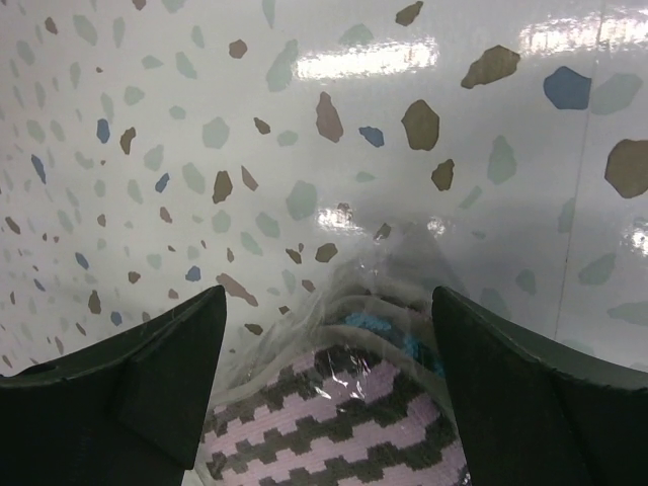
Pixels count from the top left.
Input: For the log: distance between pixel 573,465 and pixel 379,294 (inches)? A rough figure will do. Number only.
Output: 4
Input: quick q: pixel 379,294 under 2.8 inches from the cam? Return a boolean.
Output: false
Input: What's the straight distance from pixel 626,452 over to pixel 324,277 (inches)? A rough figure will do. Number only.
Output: 6
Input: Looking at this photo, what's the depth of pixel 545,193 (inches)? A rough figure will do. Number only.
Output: 6
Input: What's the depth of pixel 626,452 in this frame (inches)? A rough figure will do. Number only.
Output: 2
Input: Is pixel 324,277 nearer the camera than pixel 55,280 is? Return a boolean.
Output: true
